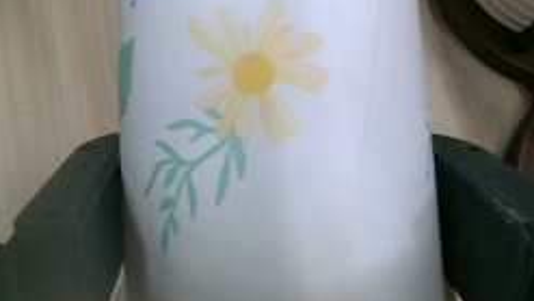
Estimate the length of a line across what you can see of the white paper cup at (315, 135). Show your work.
True size ~ 4.3 cm
Edge pixels: (122, 135), (429, 135)
Size in the image = 429 - 122 = 307 px
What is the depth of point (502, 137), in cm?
18.6
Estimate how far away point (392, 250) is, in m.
0.060
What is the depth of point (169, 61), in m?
0.061
